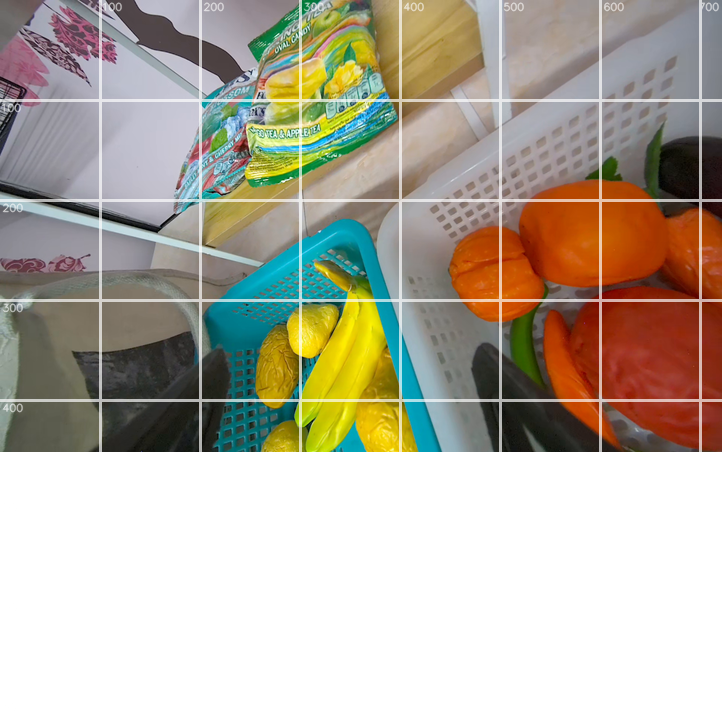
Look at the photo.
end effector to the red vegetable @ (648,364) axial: 0.021 metres
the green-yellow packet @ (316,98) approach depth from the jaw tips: 0.131 metres
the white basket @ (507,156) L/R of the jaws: right
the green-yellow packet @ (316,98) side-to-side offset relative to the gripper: left by 0.021 metres
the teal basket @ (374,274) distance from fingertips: 0.108 metres
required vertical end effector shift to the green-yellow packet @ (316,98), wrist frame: up by 0.076 metres
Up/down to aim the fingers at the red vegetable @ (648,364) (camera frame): down
